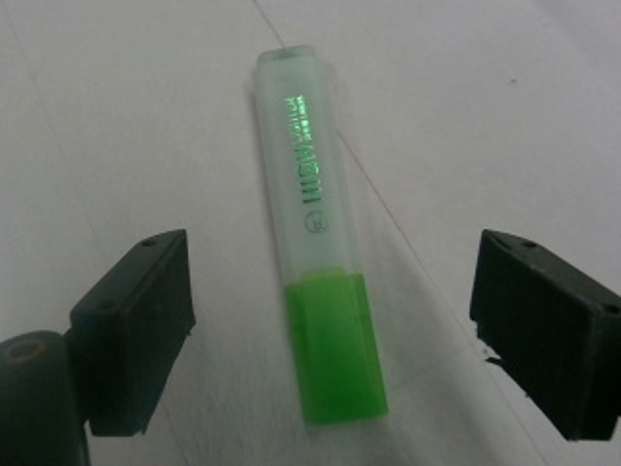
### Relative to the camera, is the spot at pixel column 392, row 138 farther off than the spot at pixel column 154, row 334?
Yep

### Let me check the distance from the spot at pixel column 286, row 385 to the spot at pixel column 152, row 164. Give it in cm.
Approximately 8.8 cm

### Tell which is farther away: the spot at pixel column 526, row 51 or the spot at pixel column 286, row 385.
The spot at pixel column 526, row 51

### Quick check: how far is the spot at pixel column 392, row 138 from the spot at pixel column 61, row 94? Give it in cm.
Approximately 12.5 cm

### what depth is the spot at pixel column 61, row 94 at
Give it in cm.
Approximately 15.5 cm

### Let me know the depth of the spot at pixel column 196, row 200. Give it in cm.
Approximately 14.3 cm

